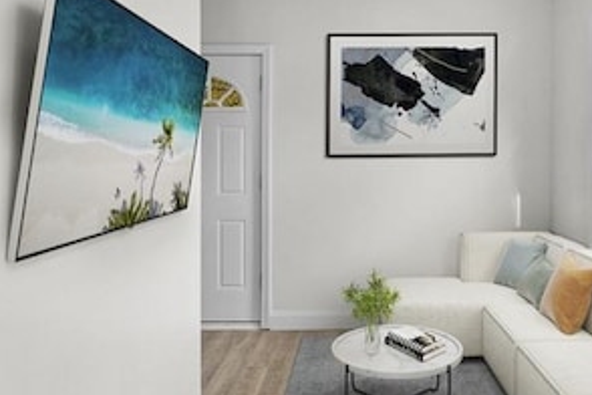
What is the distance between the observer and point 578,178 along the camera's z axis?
3404mm

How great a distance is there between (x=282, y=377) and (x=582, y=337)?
1644mm

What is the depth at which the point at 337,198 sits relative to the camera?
411cm

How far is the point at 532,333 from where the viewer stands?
2.74 metres

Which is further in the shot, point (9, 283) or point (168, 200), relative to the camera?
point (168, 200)

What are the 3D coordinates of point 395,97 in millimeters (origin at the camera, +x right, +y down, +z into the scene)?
(740, -732, 3963)

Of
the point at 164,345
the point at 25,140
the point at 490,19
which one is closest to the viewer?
the point at 25,140

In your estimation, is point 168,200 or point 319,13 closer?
point 168,200

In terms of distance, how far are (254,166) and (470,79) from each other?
1705mm

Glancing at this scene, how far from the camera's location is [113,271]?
1789 millimetres

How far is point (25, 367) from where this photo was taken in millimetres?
1374

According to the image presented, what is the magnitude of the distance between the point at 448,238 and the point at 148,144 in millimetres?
2773

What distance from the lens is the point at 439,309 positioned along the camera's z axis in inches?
132

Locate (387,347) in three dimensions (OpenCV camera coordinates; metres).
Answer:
(0.45, 0.69, 2.66)

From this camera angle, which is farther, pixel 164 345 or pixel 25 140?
pixel 164 345

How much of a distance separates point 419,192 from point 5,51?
3184mm

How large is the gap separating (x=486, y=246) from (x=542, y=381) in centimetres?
163

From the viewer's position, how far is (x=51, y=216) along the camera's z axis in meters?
1.37

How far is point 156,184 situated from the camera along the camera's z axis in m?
1.94

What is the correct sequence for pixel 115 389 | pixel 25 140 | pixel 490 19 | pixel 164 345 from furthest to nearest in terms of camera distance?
pixel 490 19 → pixel 164 345 → pixel 115 389 → pixel 25 140

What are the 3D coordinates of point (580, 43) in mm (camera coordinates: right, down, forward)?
(1822, -983, 3301)

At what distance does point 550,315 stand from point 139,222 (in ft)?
7.15

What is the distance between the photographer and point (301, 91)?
4057mm
